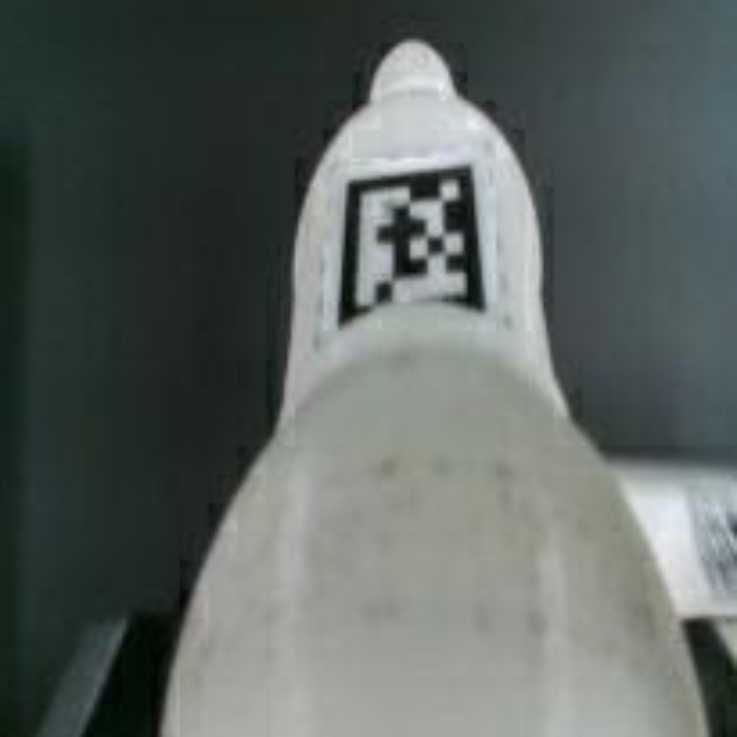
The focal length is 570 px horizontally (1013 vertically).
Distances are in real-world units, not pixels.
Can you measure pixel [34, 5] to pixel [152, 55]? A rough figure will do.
47 mm

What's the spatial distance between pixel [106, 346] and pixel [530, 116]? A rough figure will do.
176 mm

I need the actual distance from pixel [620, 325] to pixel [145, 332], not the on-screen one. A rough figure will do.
191 mm

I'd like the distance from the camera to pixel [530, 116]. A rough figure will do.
223 mm

